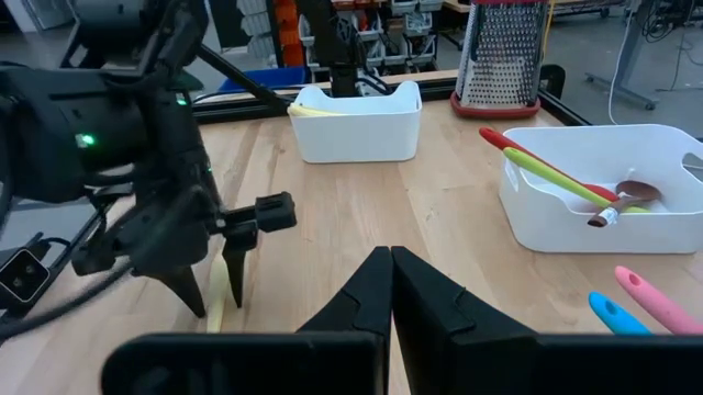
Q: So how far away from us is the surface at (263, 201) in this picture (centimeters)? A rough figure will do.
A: 31
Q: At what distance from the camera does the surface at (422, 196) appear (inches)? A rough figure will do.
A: 18
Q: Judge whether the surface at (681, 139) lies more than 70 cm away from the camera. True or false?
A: False.
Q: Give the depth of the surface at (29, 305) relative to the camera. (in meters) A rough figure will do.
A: 0.36
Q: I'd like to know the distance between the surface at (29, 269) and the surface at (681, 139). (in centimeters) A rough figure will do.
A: 71
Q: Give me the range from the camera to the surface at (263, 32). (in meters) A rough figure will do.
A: 2.55
